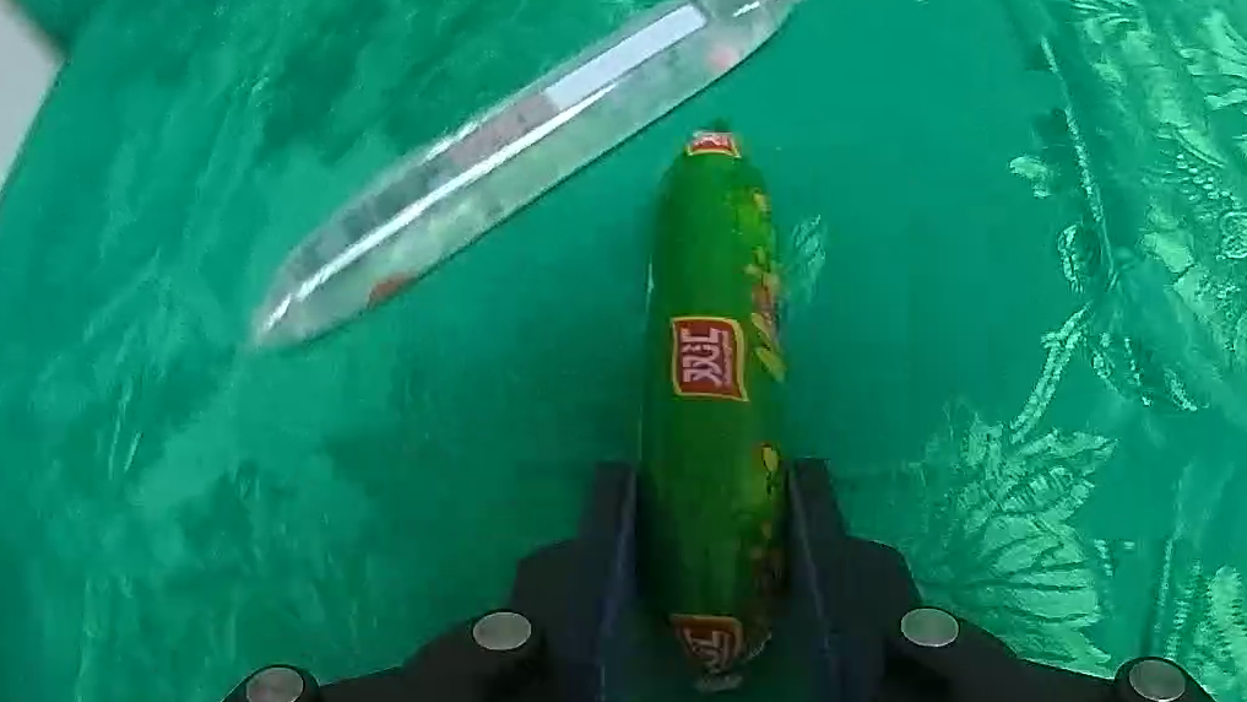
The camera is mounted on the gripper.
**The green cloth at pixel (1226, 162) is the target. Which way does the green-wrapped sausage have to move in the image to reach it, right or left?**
right

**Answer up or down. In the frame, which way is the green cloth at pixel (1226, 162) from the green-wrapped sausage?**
up

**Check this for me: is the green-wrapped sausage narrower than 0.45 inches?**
no

